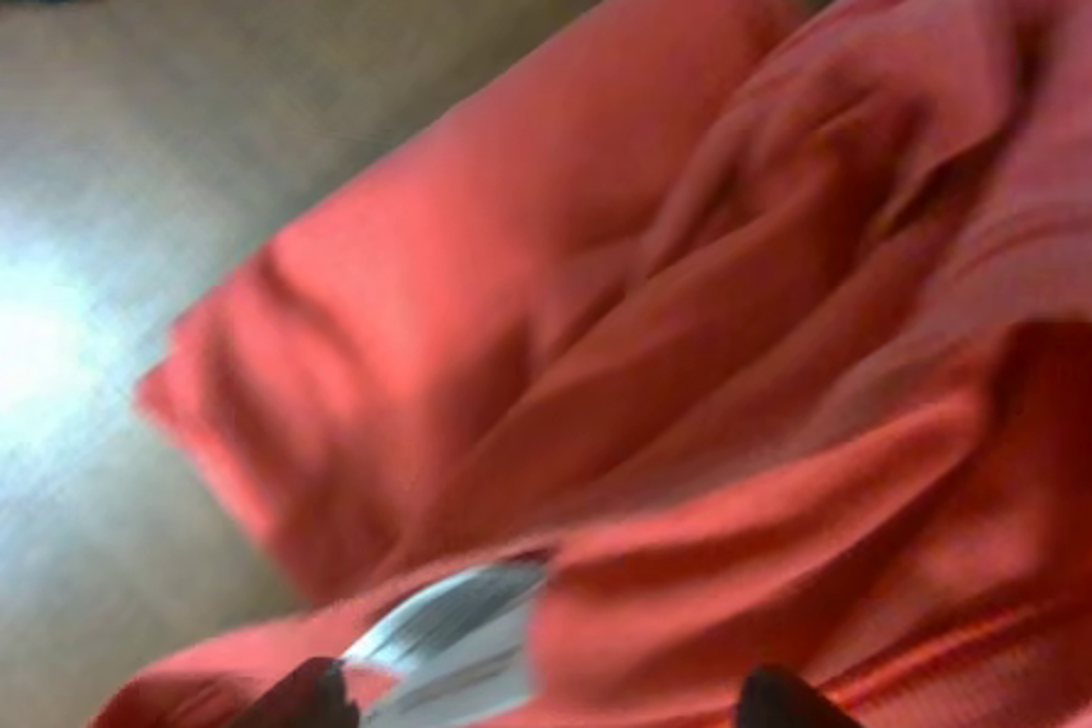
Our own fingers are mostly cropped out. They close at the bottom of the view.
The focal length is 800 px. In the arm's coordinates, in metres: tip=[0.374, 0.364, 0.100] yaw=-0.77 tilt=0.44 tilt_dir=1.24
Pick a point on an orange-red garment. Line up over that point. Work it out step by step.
Orange-red garment: at (902, 157)
Going straight down, the gripper lands at: (625, 538)
Offset right in the image ≈ 0.059 m
Offset up in the image ≈ 0.086 m
Image right, in the arm's axes = (cos(yaw), sin(yaw)) = (cos(-0.77), sin(-0.77)) = (0.718, -0.696)
Image up, in the arm's axes = (-sin(yaw), cos(yaw)) = (0.696, 0.718)
Move = offset right × image right + offset up × image up = 0.059 × (0.718, -0.696) + 0.086 × (0.696, 0.718) = (0.102, 0.021) m
Target = tip + move = (0.374, 0.364) + (0.102, 0.021) = (0.476, 0.385) m
Length of the move = √(0.102² + 0.021²) = 0.104 m
Lined up already (within 0.02 m)? 0.104 ≥ 0.02, so no
